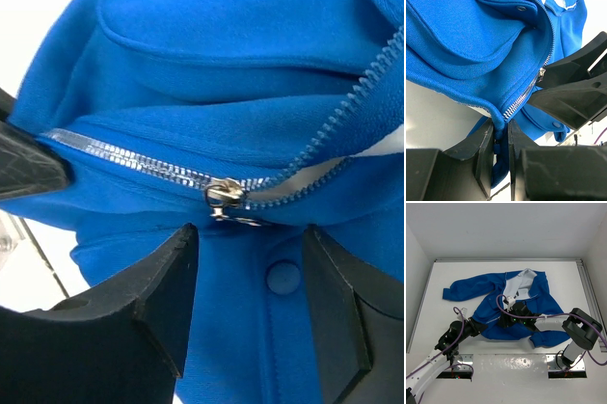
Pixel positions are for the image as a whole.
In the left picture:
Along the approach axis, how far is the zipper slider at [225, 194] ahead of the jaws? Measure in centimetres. 0.9 centimetres.
